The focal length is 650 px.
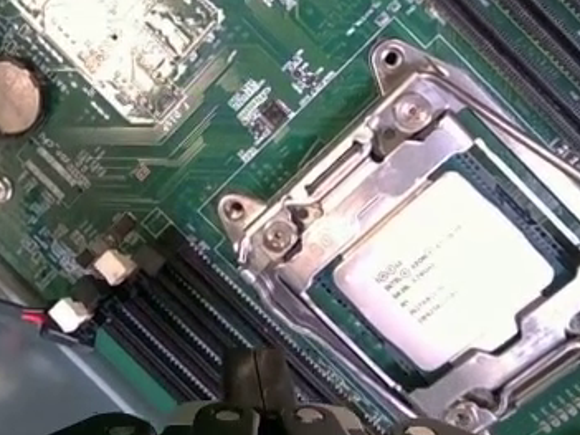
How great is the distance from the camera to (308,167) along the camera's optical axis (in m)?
0.171

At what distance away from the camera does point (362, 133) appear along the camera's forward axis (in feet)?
0.539

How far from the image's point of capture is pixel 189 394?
0.188m

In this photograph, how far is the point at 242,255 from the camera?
0.573 ft

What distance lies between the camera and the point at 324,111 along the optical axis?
16.9cm

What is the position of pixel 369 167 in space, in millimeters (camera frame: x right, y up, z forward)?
(19, 12, 165)

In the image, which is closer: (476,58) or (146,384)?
(476,58)

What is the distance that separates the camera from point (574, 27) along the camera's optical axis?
156 mm

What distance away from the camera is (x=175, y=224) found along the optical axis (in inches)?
7.10

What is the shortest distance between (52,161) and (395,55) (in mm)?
98

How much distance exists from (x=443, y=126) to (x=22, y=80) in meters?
0.110

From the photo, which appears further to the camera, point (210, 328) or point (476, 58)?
point (210, 328)

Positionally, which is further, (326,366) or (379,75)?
(326,366)

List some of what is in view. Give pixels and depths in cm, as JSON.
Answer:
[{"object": "cpu", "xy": [445, 275], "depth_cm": 16.9}, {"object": "socket", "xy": [400, 133], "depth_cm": 16.6}]

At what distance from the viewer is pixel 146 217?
0.181 metres

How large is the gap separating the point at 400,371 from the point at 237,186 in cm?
6.6

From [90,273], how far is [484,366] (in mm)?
111

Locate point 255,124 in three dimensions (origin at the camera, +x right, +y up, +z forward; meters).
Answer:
(-0.009, 0.024, 0.171)
